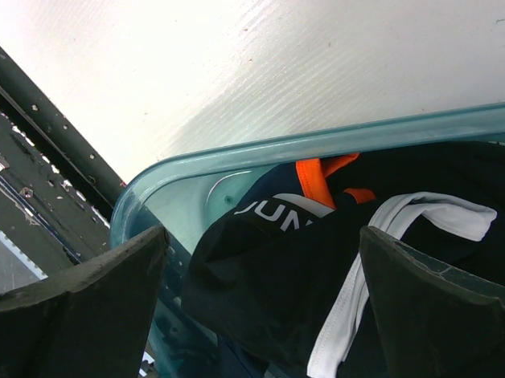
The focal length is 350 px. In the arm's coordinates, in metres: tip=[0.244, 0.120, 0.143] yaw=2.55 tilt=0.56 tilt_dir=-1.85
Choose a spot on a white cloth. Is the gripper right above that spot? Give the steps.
White cloth: at (464, 218)
Spot straight below the gripper: (290, 167)
Error right in the picture ≈ 0.101 m
Error up in the picture ≈ -0.010 m
Picture right, in the arm's axes = (cos(yaw), sin(yaw)) = (cos(2.55), sin(2.55)) = (-0.830, 0.558)
Picture up, in the arm's axes = (-sin(yaw), cos(yaw)) = (-0.558, -0.830)
Move = error right × picture right + error up × picture up = 0.101 × (-0.830, 0.558) + (-0.010) × (-0.558, -0.830) = (-0.078, 0.065) m
Goal = tip + move = (0.244, 0.120) + (-0.078, 0.065) = (0.166, 0.185) m
Length of the move = √((-0.078)² + 0.065²) = 0.102 m
Lined up (within 0.02 m)? 0.102 ≥ 0.02, so no
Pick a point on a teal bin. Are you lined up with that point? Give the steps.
Teal bin: at (190, 188)
Spot straight below the gripper: (290, 167)
Error right in the picture ≈ -0.093 m
Error up in the picture ≈ -0.034 m
Picture right, in the arm's axes = (cos(yaw), sin(yaw)) = (cos(2.55), sin(2.55)) = (-0.830, 0.558)
Picture up, in the arm's axes = (-sin(yaw), cos(yaw)) = (-0.558, -0.830)
Move = error right × picture right + error up × picture up = -0.093 × (-0.830, 0.558) + (-0.034) × (-0.558, -0.830) = (0.096, -0.024) m
Goal = tip + move = (0.244, 0.120) + (0.096, -0.024) = (0.340, 0.096) m
Length of the move = √(0.096² + (-0.024)²) = 0.099 m
Lined up (within 0.02 m)? 0.099 ≥ 0.02, so no
